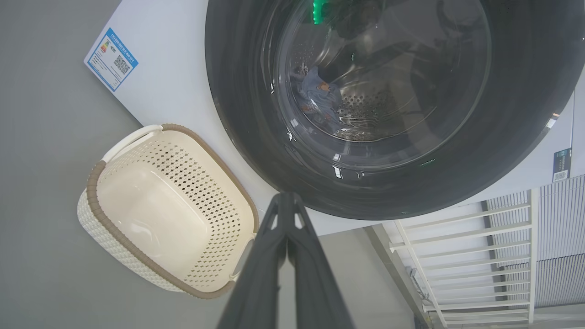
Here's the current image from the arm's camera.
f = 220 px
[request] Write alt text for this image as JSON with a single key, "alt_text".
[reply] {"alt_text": "A gripper's view of a white front-loading washing machine with a dark round door, beside an empty cream basket and a white rack."}
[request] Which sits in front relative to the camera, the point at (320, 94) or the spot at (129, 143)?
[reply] the spot at (129, 143)
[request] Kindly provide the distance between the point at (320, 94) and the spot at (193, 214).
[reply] around 40.1 centimeters
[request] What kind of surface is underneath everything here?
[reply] A plain grey floor
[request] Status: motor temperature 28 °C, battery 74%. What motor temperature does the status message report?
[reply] The motor temperature is 28 °C.
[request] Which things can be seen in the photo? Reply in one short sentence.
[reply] There is a front-loading washing machine, a plastic laundry basket, a white rack and a dark gripper.
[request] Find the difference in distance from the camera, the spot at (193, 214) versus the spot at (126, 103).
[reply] around 8.6 centimeters
